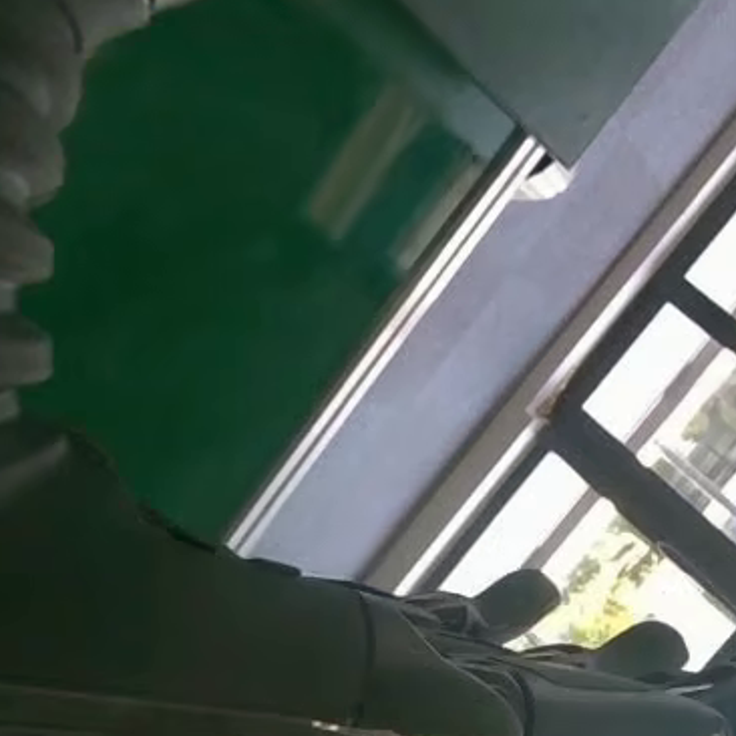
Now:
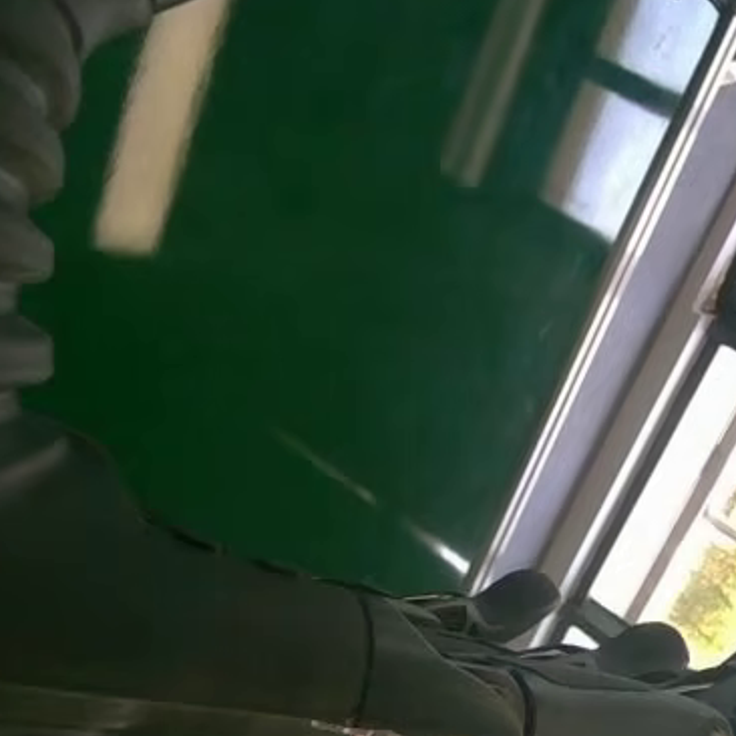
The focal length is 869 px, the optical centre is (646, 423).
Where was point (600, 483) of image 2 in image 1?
[396, 570]
